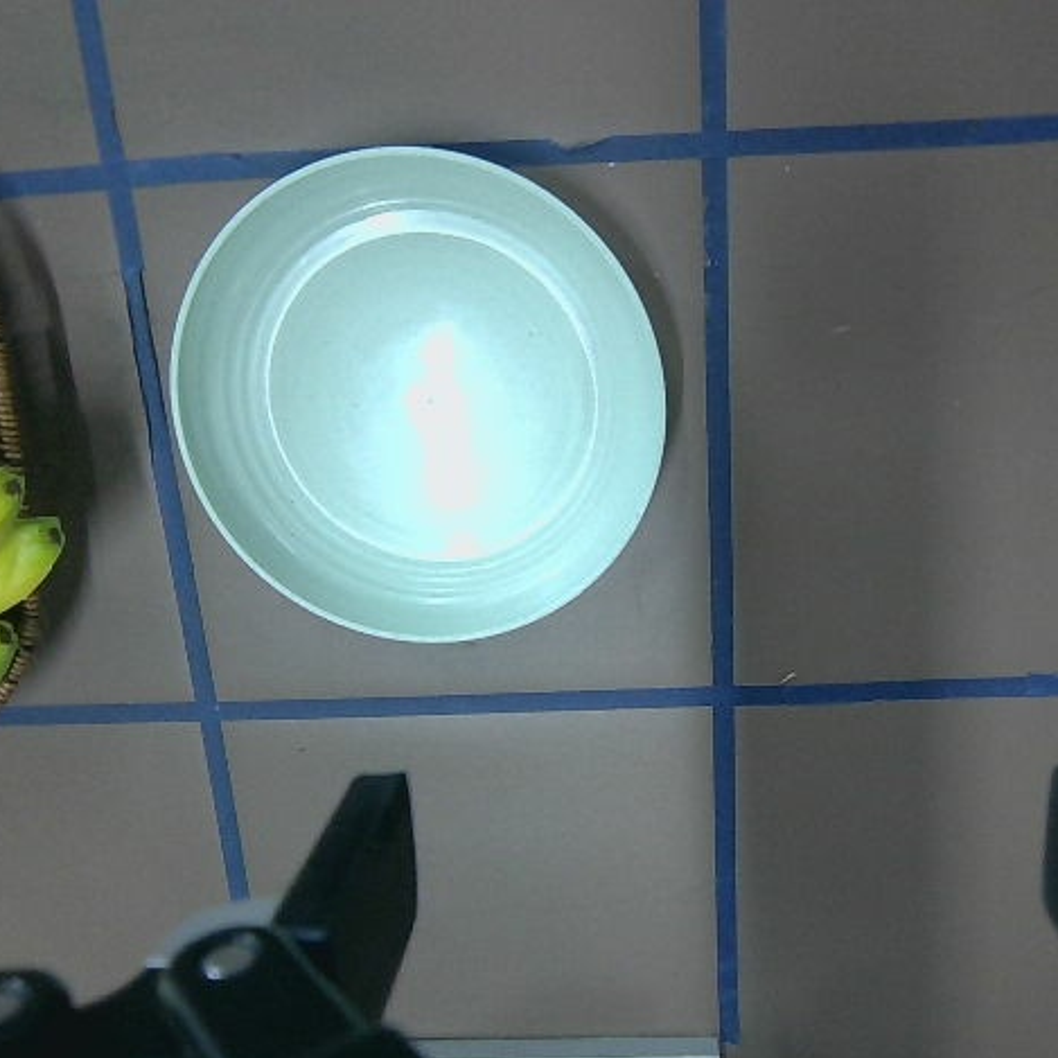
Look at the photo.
the plate located at (416,386) width (real): 0.19 m
distance from camera to the plate located at (416,386): 0.44 m
